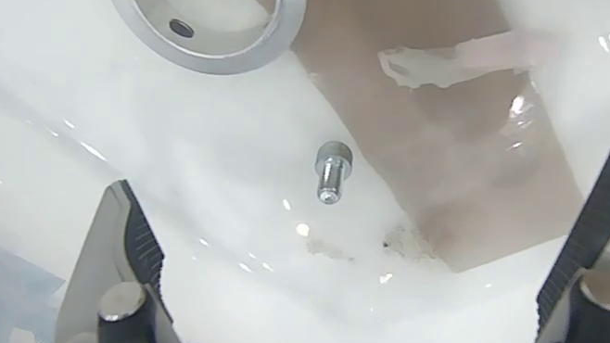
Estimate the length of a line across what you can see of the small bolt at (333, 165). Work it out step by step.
Real size ~ 2.2 cm
Edges: (333, 141), (333, 204)
Size in the image = 204 - 141 = 63 px
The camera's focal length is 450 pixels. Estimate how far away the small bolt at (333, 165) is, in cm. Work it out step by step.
Distance = focal length * real size / size in the image = 450 * 2.2 / 63 = 15.7 cm
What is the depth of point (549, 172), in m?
0.164
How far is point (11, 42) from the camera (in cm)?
13.1
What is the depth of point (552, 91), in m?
0.144
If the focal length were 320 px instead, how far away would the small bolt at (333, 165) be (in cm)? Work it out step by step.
Distance = focal length * real size / size in the image = 320 * 2.2 / 63 = 11.2 cm
